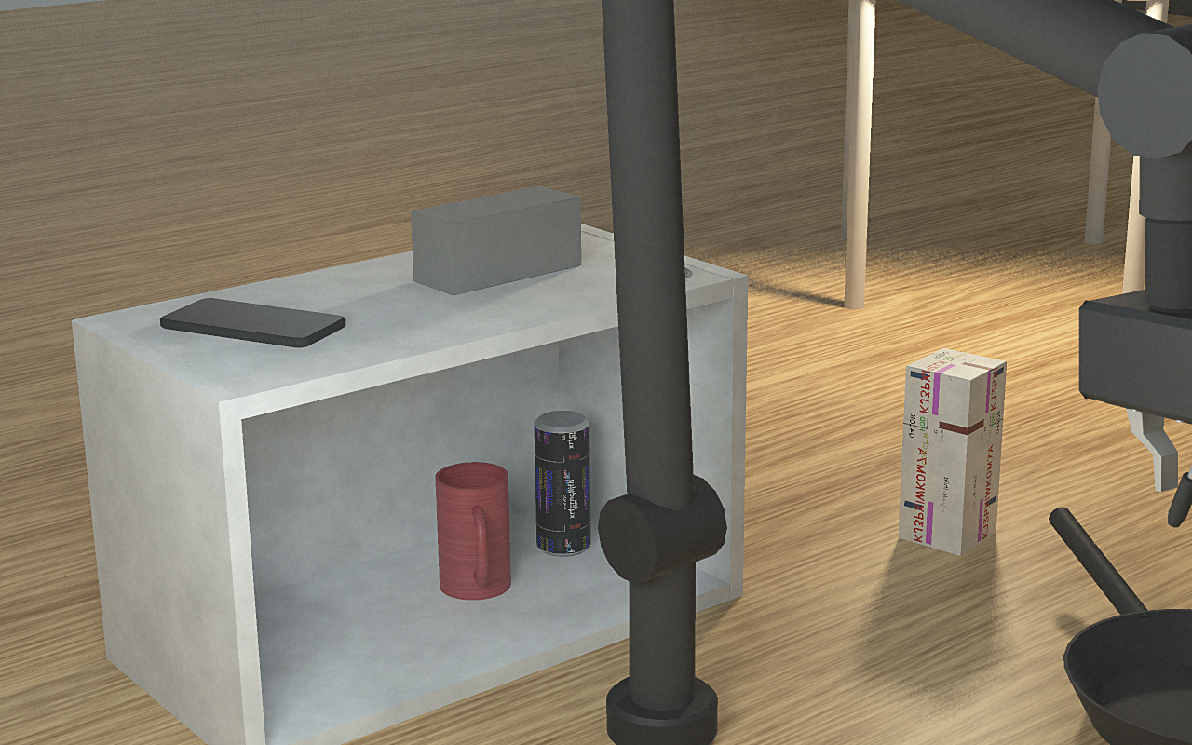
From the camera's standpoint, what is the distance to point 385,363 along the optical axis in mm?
1463

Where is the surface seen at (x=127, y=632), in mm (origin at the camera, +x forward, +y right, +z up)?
(1623, -402, -223)

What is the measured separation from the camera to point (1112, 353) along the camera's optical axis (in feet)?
3.594

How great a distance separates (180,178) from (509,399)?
5.764 ft

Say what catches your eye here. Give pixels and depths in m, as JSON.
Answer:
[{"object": "can", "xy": [562, 482], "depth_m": 1.801}, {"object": "mug", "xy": [473, 530], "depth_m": 1.719}]

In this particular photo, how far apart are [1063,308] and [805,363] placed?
17.59 inches

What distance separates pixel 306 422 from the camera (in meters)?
1.744

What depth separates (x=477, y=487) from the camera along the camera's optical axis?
177.4 centimetres

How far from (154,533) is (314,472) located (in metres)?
0.255

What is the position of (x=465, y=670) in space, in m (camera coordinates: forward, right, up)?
(1.611, -0.111, -0.254)

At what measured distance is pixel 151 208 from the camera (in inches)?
127.96

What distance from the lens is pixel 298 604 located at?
173.6 cm

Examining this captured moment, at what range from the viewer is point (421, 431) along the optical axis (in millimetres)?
1829

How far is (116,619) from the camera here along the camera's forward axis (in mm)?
1636

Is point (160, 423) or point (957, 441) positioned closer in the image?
point (160, 423)

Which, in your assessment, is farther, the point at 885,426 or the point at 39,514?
the point at 885,426

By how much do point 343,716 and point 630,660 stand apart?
0.240 metres

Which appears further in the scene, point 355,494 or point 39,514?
point 39,514
